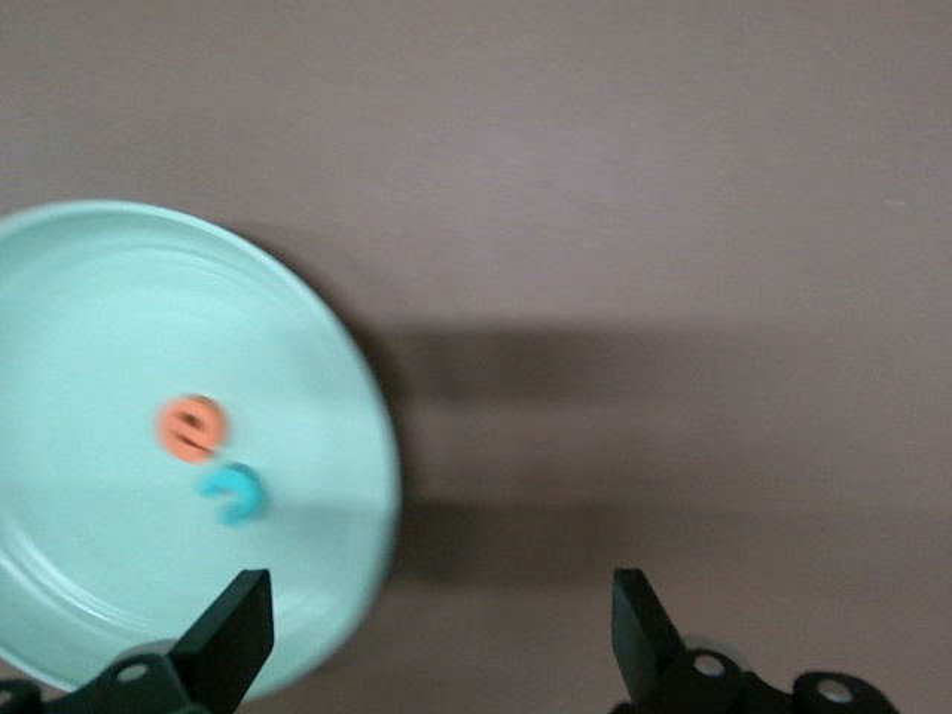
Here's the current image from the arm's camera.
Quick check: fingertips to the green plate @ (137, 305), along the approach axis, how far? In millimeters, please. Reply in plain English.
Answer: Along the gripper's pointing direction, the green plate @ (137, 305) lies ahead of the fingertips by 65 millimeters.
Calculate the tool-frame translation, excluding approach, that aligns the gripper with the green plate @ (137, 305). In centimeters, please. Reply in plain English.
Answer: To center the green plate @ (137, 305) on the tool axis, the gripper moves 12.3 centimeters left and 7.9 centimeters up.
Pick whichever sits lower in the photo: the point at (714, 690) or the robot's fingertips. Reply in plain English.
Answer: In the photo, the point at (714, 690) appears lower than the robot's fingertips.
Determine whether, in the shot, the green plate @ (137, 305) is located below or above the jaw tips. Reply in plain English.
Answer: In the shot, the green plate @ (137, 305) is above the jaw tips.
